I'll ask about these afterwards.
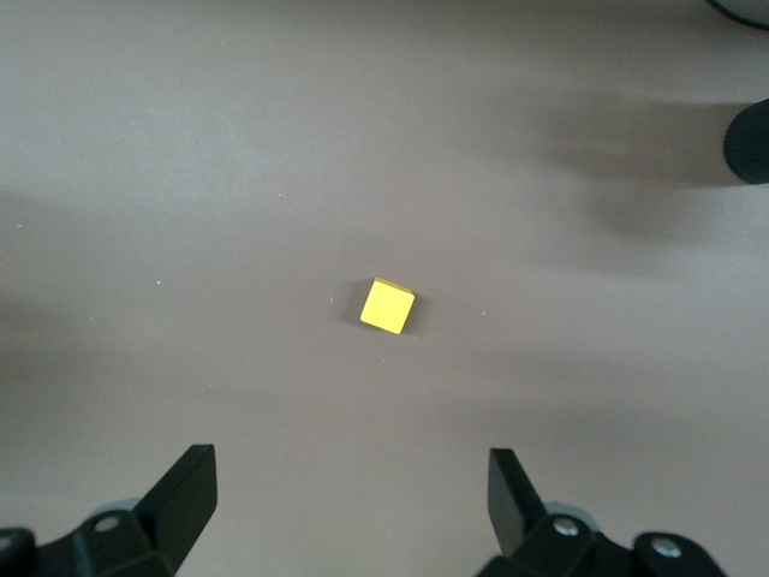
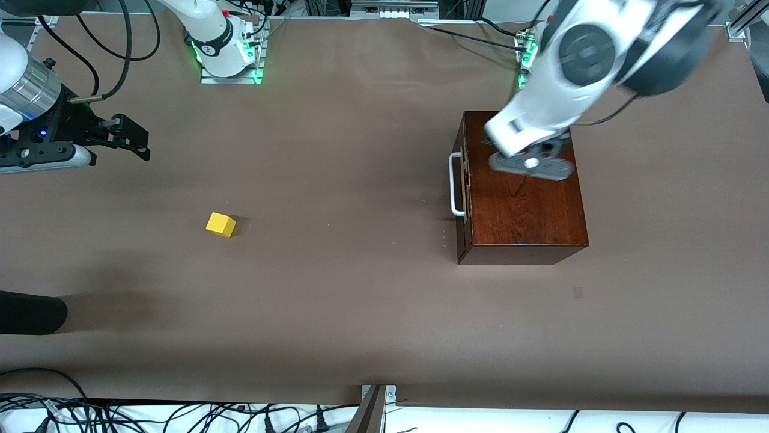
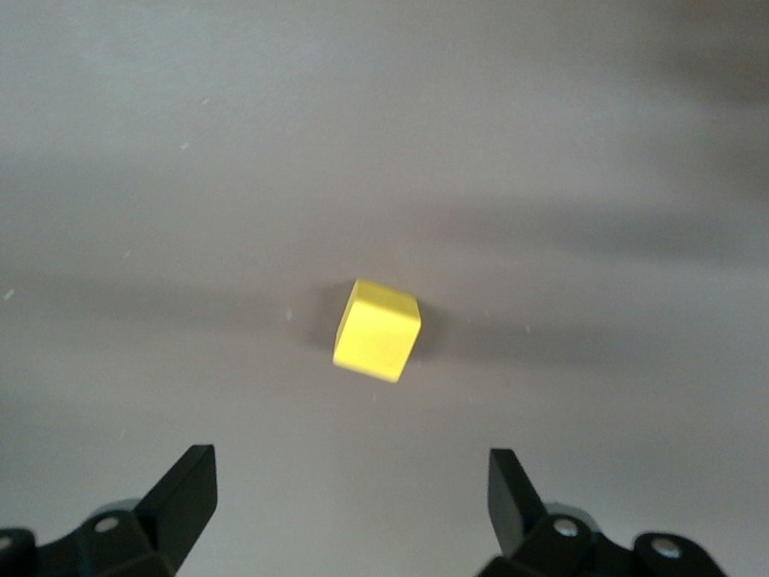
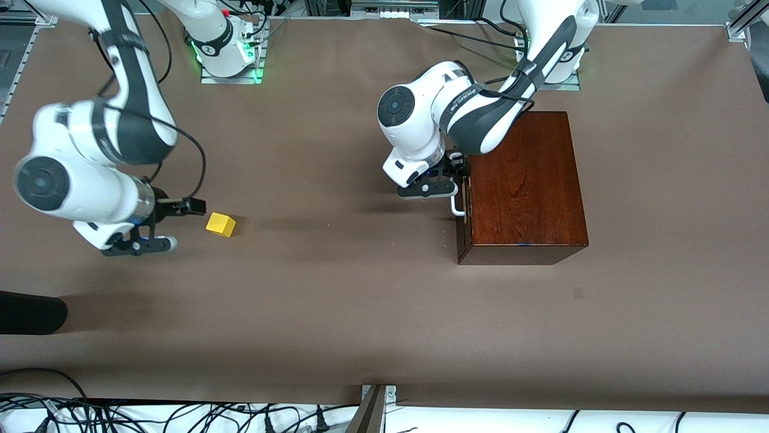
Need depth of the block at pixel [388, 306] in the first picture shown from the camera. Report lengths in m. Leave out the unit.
0.540
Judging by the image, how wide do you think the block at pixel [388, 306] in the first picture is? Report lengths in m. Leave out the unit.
0.054
